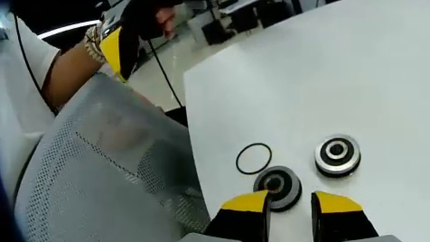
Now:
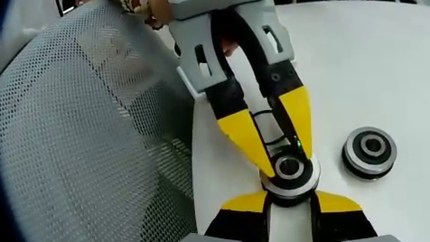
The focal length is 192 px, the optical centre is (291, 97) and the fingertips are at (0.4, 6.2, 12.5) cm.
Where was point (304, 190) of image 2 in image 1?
[291, 199]
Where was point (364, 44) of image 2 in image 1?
[321, 55]
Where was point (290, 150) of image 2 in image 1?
[272, 171]
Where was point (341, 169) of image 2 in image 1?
[318, 174]
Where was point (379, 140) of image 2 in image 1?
[341, 144]
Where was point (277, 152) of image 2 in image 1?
[263, 174]
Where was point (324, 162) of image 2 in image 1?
[303, 172]
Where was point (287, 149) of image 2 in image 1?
[270, 171]
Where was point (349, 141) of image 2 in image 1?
[317, 152]
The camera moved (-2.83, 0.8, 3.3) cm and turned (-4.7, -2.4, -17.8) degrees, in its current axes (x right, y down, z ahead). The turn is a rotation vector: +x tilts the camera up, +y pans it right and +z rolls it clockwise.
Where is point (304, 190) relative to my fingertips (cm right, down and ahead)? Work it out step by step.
Match in image 1: (291, 199)
Lens distortion: too large to triangulate
Depth ≈ 11.1 cm
Right of the camera ≈ 0.8 cm
Down from the camera ≈ 5.9 cm
From the fingertips = (right, down, depth) - fingertips = (0.8, 5.9, 11.1) - (0.4, 6.2, 12.5) = (0.4, -0.3, -1.4) cm
If I closed now, would that point be between the fingertips? yes
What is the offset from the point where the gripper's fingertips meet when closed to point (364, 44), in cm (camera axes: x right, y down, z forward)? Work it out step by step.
Match in image 1: (321, 55)
Lens distortion: too large to triangulate
Depth ≈ 30.9 cm
Right of the camera ≈ 12.7 cm
Down from the camera ≈ -9.2 cm
From the fingertips = (right, down, depth) - fingertips = (12.7, -9.2, 30.9) - (0.4, 6.2, 12.5) = (12.3, -15.4, 18.4) cm
If I closed now, would that point be between the fingertips? no
